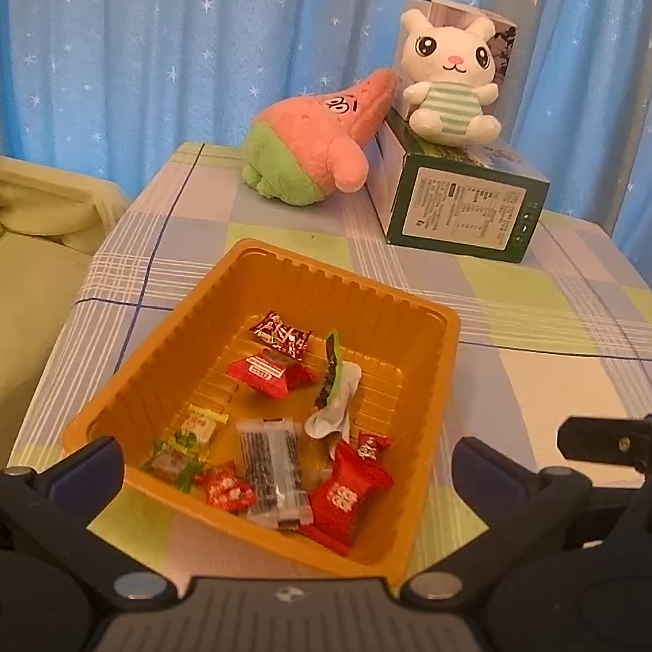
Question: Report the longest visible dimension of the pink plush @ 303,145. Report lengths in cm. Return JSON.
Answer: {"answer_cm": 20.3}

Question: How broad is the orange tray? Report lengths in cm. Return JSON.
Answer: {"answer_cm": 21.3}

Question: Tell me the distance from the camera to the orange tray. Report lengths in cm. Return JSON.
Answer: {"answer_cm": 45.1}

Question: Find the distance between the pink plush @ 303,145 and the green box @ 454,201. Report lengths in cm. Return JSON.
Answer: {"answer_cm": 20.4}

